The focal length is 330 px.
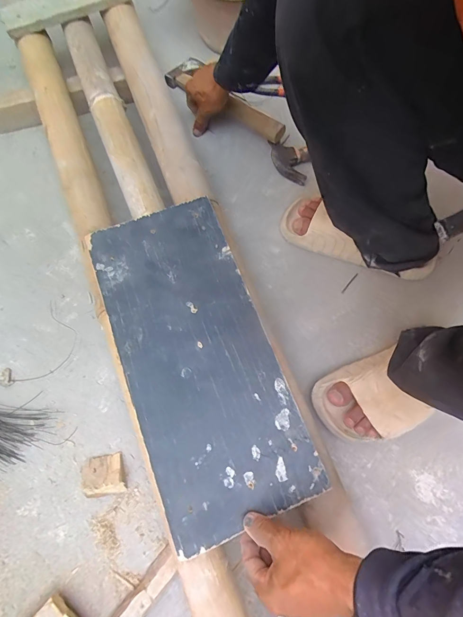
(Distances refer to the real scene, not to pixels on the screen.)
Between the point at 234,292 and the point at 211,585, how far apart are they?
14.43 inches

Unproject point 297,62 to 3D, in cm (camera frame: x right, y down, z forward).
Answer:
(6.0, -22.7, 30.1)

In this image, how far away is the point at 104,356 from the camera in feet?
1.860

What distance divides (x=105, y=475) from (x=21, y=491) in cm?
13.7

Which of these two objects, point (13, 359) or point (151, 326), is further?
point (13, 359)

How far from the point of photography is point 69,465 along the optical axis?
1.666ft

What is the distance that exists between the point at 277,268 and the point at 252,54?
340mm

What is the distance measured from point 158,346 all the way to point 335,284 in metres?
0.360

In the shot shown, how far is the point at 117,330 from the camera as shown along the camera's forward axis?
0.455 metres

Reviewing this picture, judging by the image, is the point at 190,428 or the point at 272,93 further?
the point at 272,93

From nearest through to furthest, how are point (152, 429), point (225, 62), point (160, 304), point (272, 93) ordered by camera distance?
point (152, 429), point (160, 304), point (225, 62), point (272, 93)

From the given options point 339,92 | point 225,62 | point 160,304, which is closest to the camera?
point 339,92

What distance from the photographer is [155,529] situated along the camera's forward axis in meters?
0.488

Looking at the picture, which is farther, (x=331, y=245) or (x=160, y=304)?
(x=331, y=245)

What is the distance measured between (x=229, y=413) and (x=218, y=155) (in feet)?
1.775

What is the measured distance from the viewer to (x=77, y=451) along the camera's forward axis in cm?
51.7

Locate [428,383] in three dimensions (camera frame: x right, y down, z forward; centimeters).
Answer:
(22.1, 8.5, 36.6)

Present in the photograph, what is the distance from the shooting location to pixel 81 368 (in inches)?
21.72

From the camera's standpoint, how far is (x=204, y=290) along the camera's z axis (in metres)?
0.479

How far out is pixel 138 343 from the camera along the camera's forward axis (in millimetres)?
449

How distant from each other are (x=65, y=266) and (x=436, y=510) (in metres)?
0.753

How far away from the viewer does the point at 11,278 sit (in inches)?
24.24

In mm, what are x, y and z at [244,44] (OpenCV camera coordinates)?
(20, -391, 481)
